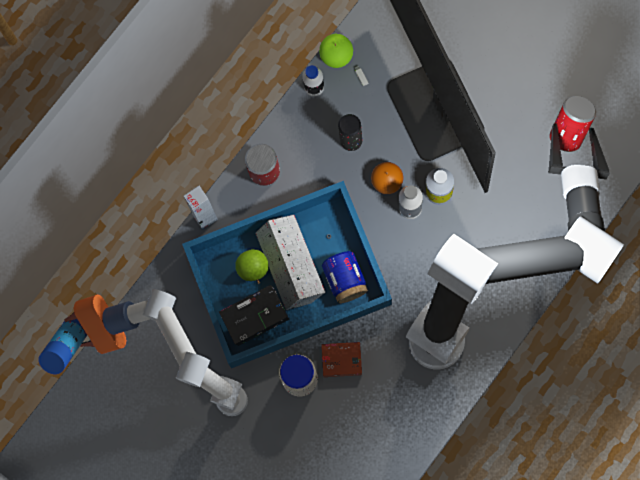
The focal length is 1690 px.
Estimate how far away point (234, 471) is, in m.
3.837
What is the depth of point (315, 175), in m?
3.984
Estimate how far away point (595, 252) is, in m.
3.422
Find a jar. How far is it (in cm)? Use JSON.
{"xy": [344, 277], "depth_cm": 384.1}
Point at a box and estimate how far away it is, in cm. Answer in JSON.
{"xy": [200, 207], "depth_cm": 379.7}
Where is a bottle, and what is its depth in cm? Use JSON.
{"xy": [410, 202], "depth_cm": 382.9}
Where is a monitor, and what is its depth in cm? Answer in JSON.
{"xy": [437, 99], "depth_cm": 394.9}
